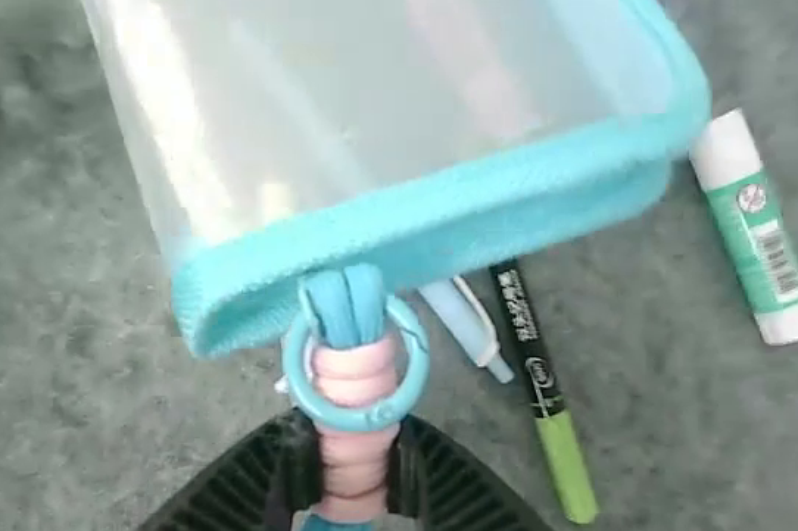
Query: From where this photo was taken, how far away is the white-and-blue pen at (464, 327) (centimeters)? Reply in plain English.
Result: The distance between the lens and the white-and-blue pen at (464, 327) is 22.3cm.
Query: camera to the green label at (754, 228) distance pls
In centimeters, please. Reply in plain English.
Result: The distance from the camera to the green label at (754, 228) is 23.6cm.
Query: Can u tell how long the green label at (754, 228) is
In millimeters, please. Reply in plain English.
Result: End to end, the green label at (754, 228) spans about 47mm.
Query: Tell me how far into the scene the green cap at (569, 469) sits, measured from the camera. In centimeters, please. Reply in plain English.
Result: The camera is separated from the green cap at (569, 469) by 23.0cm.
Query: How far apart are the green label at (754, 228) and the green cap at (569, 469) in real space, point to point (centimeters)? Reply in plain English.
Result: The green label at (754, 228) and the green cap at (569, 469) are 10.8cm apart.
